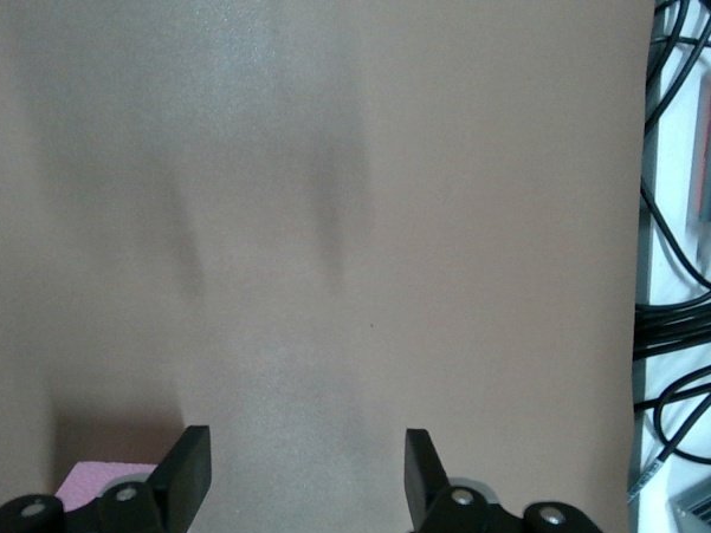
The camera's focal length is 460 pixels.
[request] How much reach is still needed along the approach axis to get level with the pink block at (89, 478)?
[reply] Around 5.6cm to go.
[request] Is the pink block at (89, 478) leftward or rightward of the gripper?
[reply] Pretty sure it's left.
